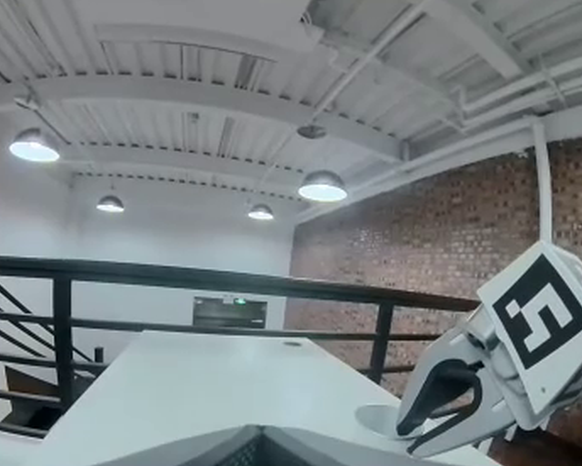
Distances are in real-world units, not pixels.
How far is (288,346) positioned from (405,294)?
754 millimetres

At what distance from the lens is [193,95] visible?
2658mm

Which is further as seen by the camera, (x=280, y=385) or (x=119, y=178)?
(x=119, y=178)

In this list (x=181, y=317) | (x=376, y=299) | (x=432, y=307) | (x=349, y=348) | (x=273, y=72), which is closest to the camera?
(x=376, y=299)

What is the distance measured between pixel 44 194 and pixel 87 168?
3.971ft

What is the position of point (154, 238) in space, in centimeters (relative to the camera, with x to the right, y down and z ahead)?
(-306.4, 0.9, 536.2)

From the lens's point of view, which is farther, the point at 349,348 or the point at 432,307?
the point at 349,348

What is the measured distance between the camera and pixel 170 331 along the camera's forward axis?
31.98 inches

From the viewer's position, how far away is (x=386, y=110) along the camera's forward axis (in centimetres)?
303.8

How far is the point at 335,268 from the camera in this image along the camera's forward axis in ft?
15.631

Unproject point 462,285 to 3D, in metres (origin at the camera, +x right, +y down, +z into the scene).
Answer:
(1.805, 0.460, 2.425)

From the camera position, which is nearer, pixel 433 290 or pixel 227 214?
pixel 433 290

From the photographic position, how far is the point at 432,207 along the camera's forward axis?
9.936 feet

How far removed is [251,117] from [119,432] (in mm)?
3158

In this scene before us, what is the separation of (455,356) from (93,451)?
0.399 metres

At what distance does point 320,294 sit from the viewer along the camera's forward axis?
106.6 cm

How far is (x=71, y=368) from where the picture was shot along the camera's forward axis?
2.240 ft

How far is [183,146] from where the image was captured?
432.9 centimetres

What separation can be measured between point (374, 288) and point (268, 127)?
10.499 ft

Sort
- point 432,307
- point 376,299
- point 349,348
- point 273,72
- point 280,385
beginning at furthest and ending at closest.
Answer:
point 349,348, point 273,72, point 432,307, point 376,299, point 280,385

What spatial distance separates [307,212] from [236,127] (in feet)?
9.442

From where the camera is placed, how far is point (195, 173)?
5.485 m

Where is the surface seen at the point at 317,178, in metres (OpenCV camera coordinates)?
(0.270, -0.559, 2.700)
